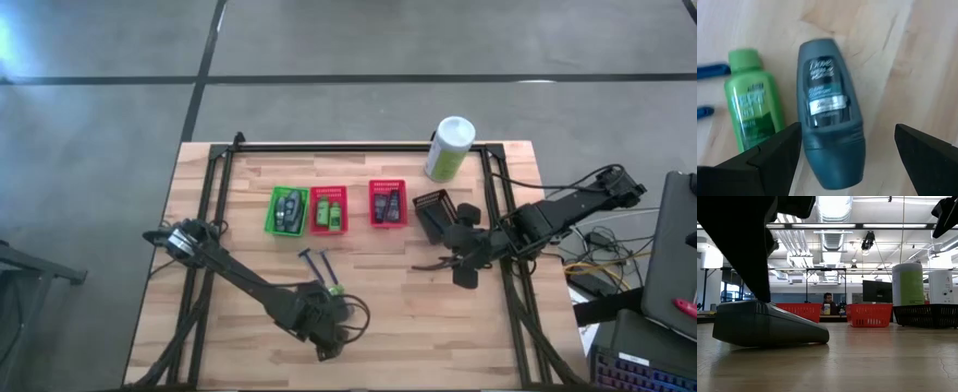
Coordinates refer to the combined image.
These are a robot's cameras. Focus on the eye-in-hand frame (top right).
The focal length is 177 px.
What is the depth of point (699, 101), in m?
0.152
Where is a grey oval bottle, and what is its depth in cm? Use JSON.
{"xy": [831, 109], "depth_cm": 11.6}
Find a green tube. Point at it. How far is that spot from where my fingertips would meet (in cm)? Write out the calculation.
Where the fingertips would meet: pixel (849, 130), depth ≈ 11.0 cm
Green tube: pixel (751, 103), depth ≈ 12.7 cm
Forward = object depth - fingertip depth = 12.7 - 11.0 = 1.7 cm
Right of the fingertips ≈ -6.9 cm
Down from the fingertips ≈ -1.6 cm
Straight-line distance = sqrt(forward^2 + right^2 + down^2) = sqrt(1.7^2 + (-6.9)^2 + (-1.6)^2) = 7.3 cm
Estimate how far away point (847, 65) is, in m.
0.154
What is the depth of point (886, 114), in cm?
15.6
